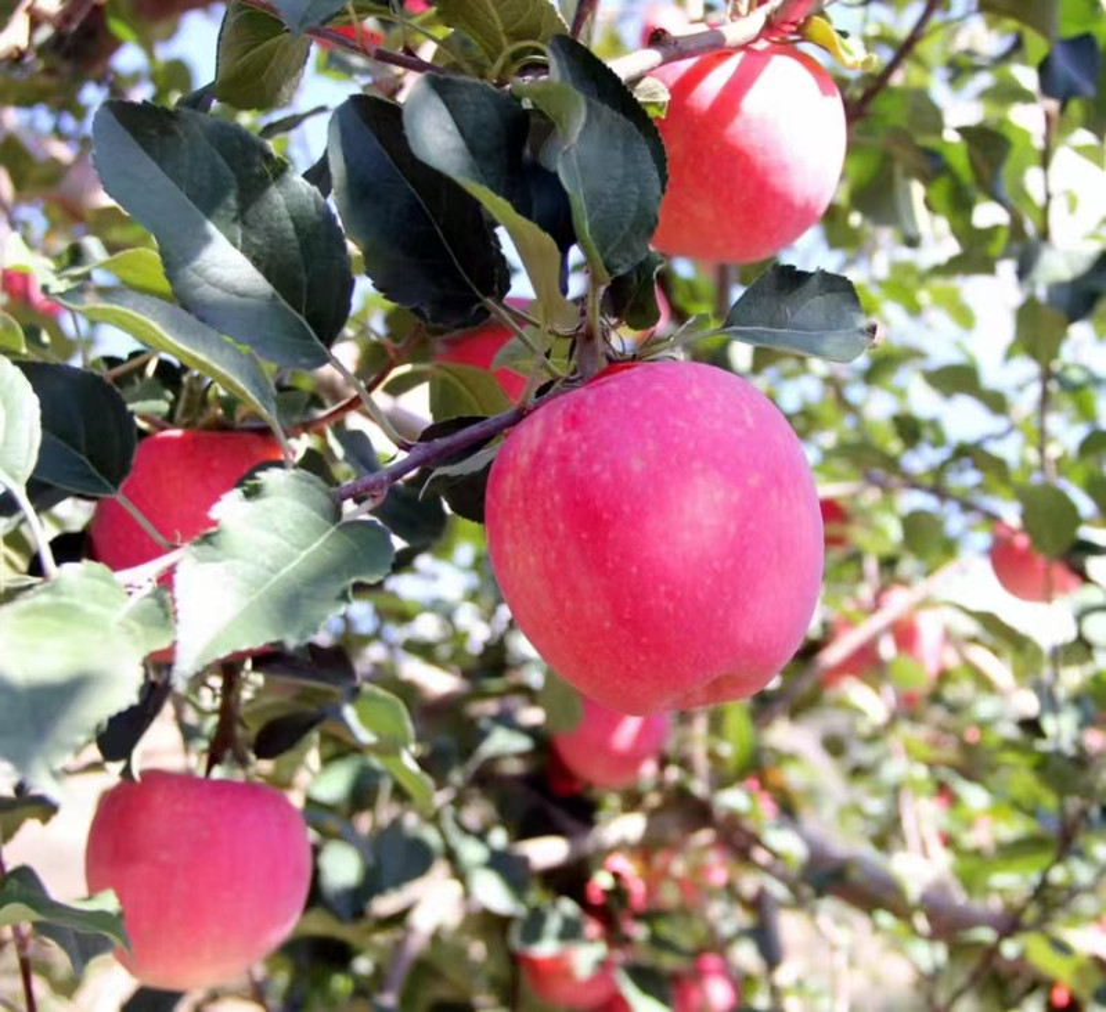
Question: Range to the large red apple at (658, 536)?
Answer: 41.7 cm

Question: What is the true 3D distance from the green leaf at (231, 227) to the large red apple at (658, 536)?
Answer: 12.7 cm

Question: Estimate depth: the green leaf at (231, 227).
Answer: 44.0 cm

Question: Compute the depth of the surface at (258, 522) in camera coordinates.
Answer: 39.5 cm

Question: Report the depth value at the surface at (793, 184).
Answer: 56.9 cm

Question: Does the surface at (713, 116) lie farther from the camera than the surface at (213, 633)?
Answer: Yes

